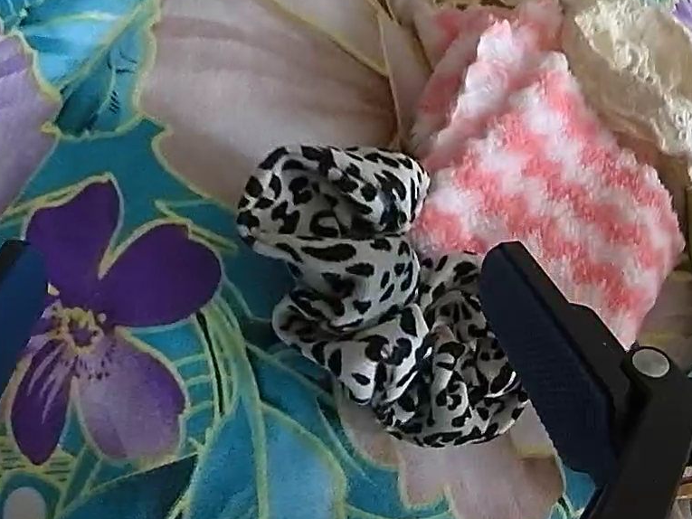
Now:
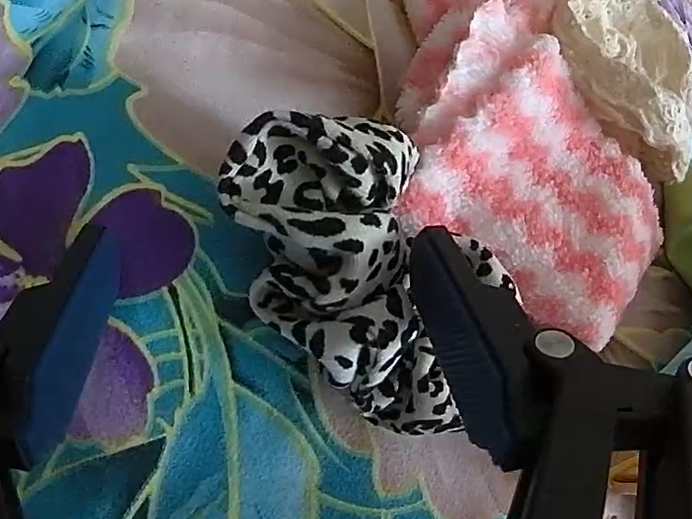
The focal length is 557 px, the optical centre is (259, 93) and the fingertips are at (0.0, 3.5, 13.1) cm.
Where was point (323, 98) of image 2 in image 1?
[341, 127]
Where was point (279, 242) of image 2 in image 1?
[297, 268]
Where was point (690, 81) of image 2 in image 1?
out of view
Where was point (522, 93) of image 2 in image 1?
[531, 111]
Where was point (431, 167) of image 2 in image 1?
[445, 189]
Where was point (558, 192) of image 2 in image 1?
[574, 205]
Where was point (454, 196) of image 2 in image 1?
[470, 216]
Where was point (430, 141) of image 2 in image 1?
[442, 164]
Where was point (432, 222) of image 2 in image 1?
[450, 242]
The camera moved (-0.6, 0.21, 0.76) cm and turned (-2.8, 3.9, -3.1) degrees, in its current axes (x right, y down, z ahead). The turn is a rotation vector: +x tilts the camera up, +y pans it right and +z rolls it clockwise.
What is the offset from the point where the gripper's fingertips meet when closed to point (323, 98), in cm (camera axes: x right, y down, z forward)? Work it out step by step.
Same point in image 1: (341, 127)
Lens distortion: small
With the camera's turn undone = (341, 127) rotated by (2.8, -3.9, 3.1) degrees = (301, 103)
Parallax in x = 301 - 323 = -22 px
Pixels from centre = 301 - 259 = 42 px
Depth = (focal length * move right - pixels from centre * move ahead) / parallax = (557 * (-0.6) - 42 * 0.76) / (-22) = (-334.2 - 31.92) / (-22) = -366.12 / (-22) = 16.6 cm
Right of the camera = (x - centre x) * depth / focal length = (323 - 259) * 16.6 / 557 = 1.9 cm
Down from the camera = (y - centre y) * depth / focal length = (98 - 93) * 16.6 / 557 = 0.1 cm
Offset = (right, down, depth) - fingertips = (1.9, 0.1, 16.6) - (0.0, 3.5, 13.1) = (1.9, -3.4, 3.5) cm
Between the fingers? no
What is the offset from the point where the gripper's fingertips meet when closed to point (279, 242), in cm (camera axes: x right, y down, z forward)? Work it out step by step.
Same point in image 1: (297, 268)
Lens distortion: small
With the camera's turn undone = (297, 268) rotated by (2.8, -3.9, 3.1) degrees = (250, 239)
Parallax in x = 250 - 279 = -29 px
Pixels from centre = 250 - 259 = -9 px
Depth = (focal length * move right - pixels from centre * move ahead) / parallax = (557 * (-0.6) - (-9) * 0.76) / (-29) = (-334.2 - (-6.84)) / (-29) = -327.36 / (-29) = 11.3 cm
Right of the camera = (x - centre x) * depth / focal length = (279 - 259) * 11.3 / 557 = 0.4 cm
Down from the camera = (y - centre y) * depth / focal length = (242 - 93) * 11.3 / 557 = 3.0 cm
Offset = (right, down, depth) - fingertips = (0.4, 3.0, 11.3) - (0.0, 3.5, 13.1) = (0.4, -0.5, -1.8) cm
Between the fingers? yes
